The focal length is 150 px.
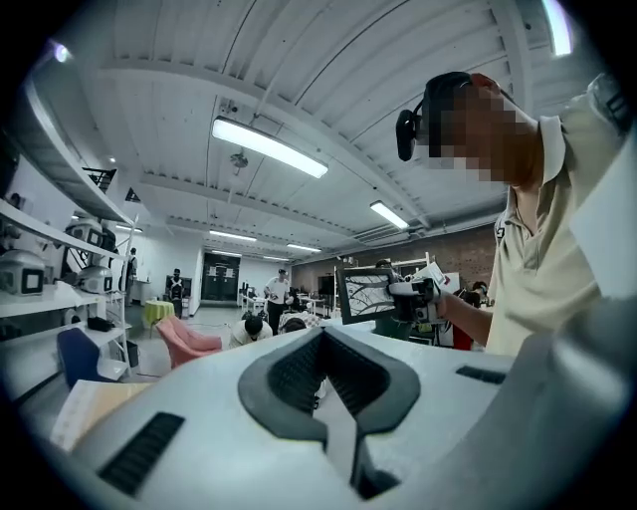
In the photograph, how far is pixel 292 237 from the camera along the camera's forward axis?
4.910m

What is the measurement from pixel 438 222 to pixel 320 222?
297.4 centimetres

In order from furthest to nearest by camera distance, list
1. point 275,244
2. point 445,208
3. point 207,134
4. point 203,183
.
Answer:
point 275,244 → point 445,208 → point 203,183 → point 207,134

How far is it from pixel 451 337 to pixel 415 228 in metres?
2.581

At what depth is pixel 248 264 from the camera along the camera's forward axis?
15.991 ft

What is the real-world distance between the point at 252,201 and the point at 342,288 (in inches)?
116.11

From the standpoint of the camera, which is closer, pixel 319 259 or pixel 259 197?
pixel 259 197

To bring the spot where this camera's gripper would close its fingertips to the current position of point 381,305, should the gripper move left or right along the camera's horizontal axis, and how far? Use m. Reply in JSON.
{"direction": "right", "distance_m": 0.123}

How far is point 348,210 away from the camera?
313.1 cm

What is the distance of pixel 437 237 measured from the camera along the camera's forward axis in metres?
3.253

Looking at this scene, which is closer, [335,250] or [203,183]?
[203,183]

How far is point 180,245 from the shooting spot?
12.706ft

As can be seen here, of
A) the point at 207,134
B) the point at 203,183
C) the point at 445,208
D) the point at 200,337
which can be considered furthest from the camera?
the point at 445,208

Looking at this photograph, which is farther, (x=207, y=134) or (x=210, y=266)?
(x=210, y=266)

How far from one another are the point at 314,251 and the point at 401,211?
290.6cm

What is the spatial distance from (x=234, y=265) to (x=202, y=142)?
14.475 feet

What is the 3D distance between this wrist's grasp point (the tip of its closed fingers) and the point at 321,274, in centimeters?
501.4

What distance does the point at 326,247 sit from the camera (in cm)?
506.2

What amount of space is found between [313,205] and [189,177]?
233.0 cm

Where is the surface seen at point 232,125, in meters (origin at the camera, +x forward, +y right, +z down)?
(0.915, -0.733, -1.078)

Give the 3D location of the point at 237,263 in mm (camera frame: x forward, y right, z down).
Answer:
(5056, -3015, 338)

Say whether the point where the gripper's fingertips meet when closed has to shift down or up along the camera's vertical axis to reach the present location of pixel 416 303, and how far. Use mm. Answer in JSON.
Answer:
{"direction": "down", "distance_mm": 67}

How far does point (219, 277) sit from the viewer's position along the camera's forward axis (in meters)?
4.788

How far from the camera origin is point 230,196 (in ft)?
7.202

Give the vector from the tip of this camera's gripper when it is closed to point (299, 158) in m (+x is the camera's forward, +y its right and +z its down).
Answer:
(1.251, -0.223, -1.015)

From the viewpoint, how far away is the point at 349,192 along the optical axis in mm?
2504

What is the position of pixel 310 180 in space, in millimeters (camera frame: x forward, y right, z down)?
(2225, -163, -1156)
